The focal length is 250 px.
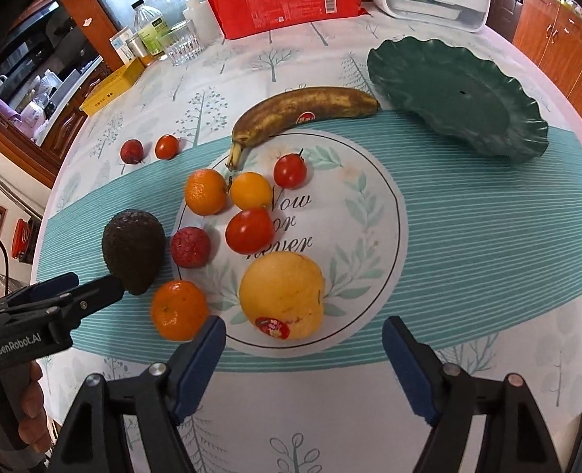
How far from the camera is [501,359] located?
118 millimetres

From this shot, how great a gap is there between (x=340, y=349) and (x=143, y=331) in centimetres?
17.6

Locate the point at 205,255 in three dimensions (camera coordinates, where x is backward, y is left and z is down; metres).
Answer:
(-0.187, 0.068, 0.015)

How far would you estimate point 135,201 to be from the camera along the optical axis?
9.82 inches

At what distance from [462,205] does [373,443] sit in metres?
0.20

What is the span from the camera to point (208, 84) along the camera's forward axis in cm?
31.2

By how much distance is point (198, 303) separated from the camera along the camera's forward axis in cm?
16.3

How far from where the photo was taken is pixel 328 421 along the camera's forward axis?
0.441 ft

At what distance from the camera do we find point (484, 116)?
0.620 feet

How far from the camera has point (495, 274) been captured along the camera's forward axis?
144mm

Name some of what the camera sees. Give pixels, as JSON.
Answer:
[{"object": "round table", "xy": [539, 351]}, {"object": "dark wooden counter", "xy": [96, 90]}]

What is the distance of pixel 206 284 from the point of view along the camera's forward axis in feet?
0.63

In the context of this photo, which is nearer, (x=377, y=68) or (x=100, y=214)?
(x=377, y=68)

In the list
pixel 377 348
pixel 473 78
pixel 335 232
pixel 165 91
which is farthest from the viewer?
pixel 165 91

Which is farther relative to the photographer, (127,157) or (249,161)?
(127,157)

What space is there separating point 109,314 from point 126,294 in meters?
0.04

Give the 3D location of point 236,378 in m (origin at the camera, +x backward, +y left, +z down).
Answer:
(-0.159, 0.042, 0.105)

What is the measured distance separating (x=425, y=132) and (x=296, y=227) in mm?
161
